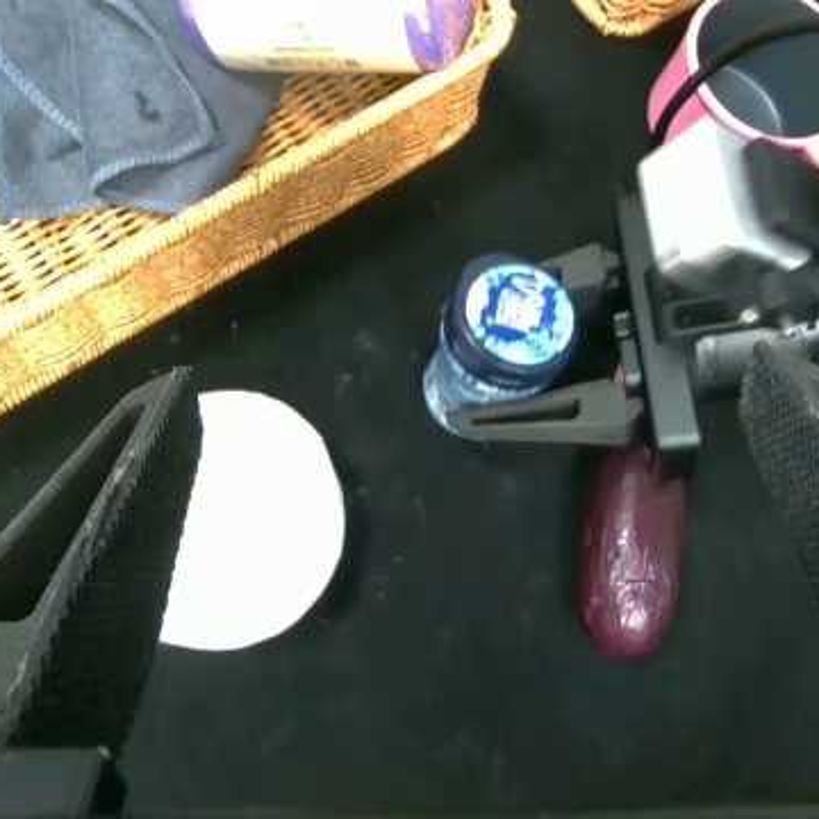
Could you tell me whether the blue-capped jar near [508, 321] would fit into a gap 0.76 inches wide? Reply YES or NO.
NO

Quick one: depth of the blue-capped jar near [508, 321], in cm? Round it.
26 centimetres

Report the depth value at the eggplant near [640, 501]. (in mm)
298 millimetres

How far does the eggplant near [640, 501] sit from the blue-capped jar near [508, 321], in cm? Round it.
10 centimetres

